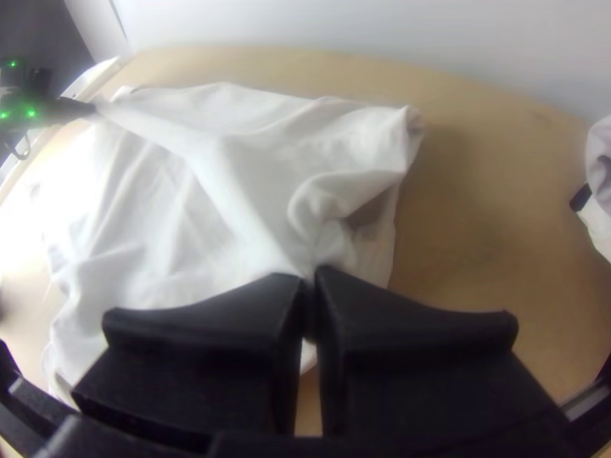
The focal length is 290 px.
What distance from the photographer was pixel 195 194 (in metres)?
0.282

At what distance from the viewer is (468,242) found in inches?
8.39

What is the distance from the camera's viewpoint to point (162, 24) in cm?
64.6

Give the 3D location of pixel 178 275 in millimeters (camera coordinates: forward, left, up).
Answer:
(212, 99, -38)

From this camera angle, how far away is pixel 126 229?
280 millimetres

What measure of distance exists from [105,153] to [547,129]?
625mm

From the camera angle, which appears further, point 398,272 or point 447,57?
point 447,57

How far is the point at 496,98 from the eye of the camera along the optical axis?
0.288 m

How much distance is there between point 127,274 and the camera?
22.0 cm

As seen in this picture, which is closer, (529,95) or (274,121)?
(274,121)

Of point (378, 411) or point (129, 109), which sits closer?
point (378, 411)

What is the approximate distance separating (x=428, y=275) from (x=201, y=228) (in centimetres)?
19.9

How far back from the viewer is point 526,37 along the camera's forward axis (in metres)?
0.282

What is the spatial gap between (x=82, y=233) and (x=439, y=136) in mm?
437

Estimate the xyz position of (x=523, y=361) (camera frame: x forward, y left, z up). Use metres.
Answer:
(0.156, -0.160, -0.106)

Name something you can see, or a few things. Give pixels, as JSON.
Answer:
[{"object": "shirt", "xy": [243, 194]}]

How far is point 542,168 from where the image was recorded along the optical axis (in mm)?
229

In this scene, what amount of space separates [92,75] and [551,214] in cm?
123.3
